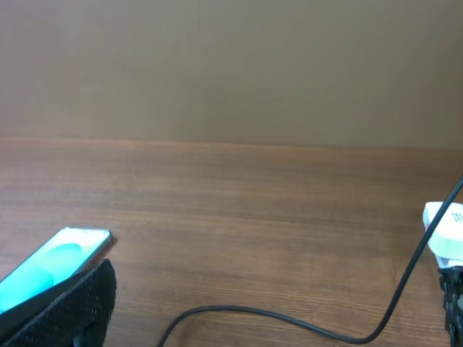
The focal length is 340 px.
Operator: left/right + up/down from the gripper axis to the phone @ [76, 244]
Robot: 0.232 meters left, 0.179 meters down
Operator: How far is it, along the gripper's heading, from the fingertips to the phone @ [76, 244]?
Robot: 0.233 meters
